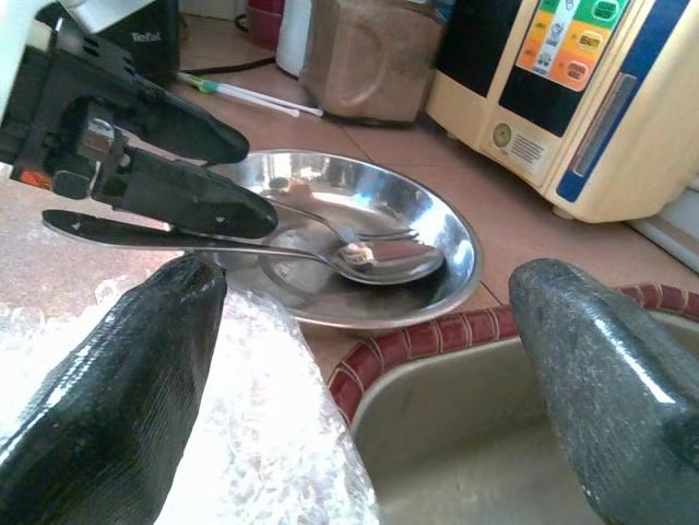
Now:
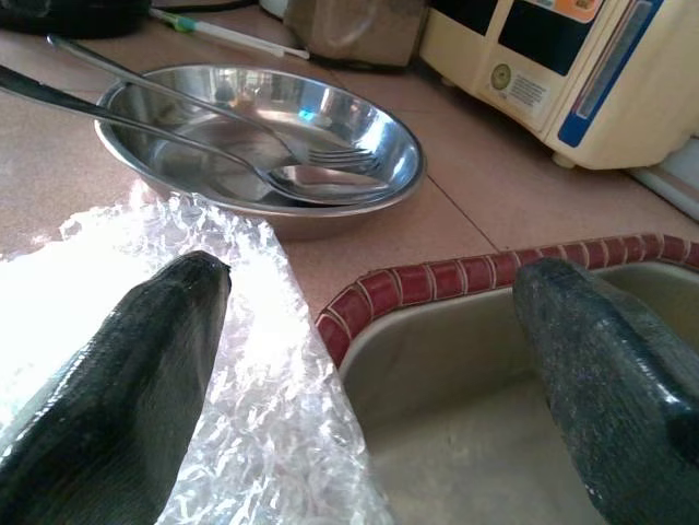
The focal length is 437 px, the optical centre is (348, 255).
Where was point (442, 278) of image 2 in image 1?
[448, 331]
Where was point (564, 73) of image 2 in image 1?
[560, 135]
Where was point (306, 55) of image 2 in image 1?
[319, 112]
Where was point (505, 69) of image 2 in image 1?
[505, 128]
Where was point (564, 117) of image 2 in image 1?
[561, 174]
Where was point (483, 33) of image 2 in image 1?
[484, 95]
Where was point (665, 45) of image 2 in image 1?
[651, 113]
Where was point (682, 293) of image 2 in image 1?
[682, 342]
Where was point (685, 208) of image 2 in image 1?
[683, 258]
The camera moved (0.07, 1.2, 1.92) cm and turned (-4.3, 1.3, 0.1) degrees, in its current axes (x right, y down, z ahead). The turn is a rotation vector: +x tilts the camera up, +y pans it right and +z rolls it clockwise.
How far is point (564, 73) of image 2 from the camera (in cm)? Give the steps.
In image 1: (560, 135)
Lens distortion: small
Without the rotation = (560, 135) rotated by (4.3, -1.3, -0.1) degrees = (553, 100)
Parallax in y = 100 − 73 = 27 px
Pixels from centre = 100 − 255 = -155 px
Depth = (focal length × move down − pixels from centre × move ahead) / parallax = (437 × 1.2 − (-155) × 1.92) / 27 = (524.4 − (-297.6)) / 27 = 822 / 27 = 30.4 cm
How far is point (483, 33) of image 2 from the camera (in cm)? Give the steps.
In image 1: (484, 95)
Lens distortion: small
Without the rotation = (484, 95) rotated by (4.3, -1.3, -0.1) degrees = (477, 58)
Parallax in y = 58 − 33 = 25 px
Pixels from centre = 58 − 255 = -197 px
Depth = (focal length × move down − pixels from centre × move ahead) / parallax = (437 × 1.2 − (-197) × 1.92) / 25 = (524.4 − (-378.24)) / 25 = 902.64 / 25 = 36.1 cm
